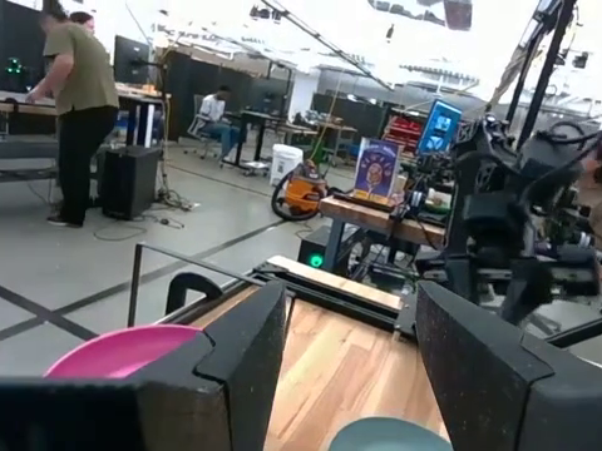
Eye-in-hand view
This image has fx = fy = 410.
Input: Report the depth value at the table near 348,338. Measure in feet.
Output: 2.4
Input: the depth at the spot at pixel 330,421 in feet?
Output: 1.7
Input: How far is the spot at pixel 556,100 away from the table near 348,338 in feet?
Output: 17.5
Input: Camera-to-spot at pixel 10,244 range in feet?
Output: 9.0
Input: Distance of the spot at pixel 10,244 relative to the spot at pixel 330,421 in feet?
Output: 9.7
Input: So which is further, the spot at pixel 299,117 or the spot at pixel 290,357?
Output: spot at pixel 299,117
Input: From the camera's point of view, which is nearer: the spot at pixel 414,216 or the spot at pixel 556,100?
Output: spot at pixel 414,216
